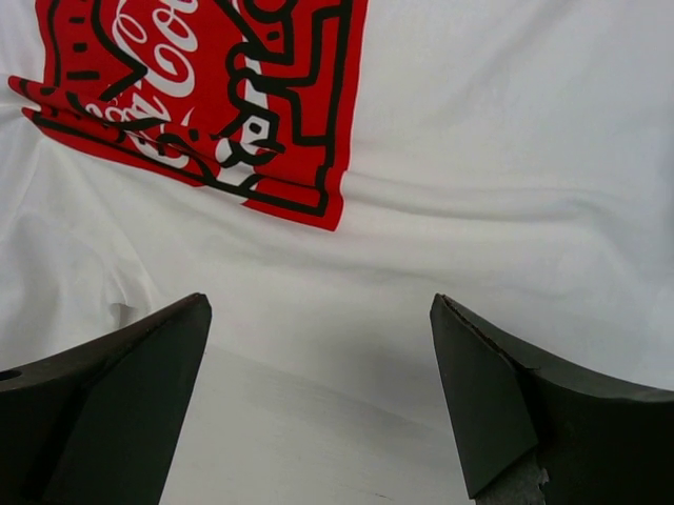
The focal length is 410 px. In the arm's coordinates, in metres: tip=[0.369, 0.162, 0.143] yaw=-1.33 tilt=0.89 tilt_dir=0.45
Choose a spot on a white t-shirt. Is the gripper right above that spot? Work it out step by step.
White t-shirt: at (499, 179)
Where the gripper would land: (376, 279)
Offset right in the picture ≈ 0.077 m
Offset up in the picture ≈ 0.065 m
Picture right, in the arm's axes = (cos(yaw), sin(yaw)) = (cos(-1.33), sin(-1.33)) = (0.238, -0.971)
Picture up, in the arm's axes = (-sin(yaw), cos(yaw)) = (0.971, 0.238)
Move = offset right × picture right + offset up × picture up = 0.077 × (0.238, -0.971) + 0.065 × (0.971, 0.238) = (0.081, -0.059) m
Target = tip + move = (0.369, 0.162) + (0.081, -0.059) = (0.450, 0.103) m
Length of the move = √(0.081² + (-0.059)²) = 0.100 m
Lined up (within 0.02 m)? 0.100 ≥ 0.02, so no
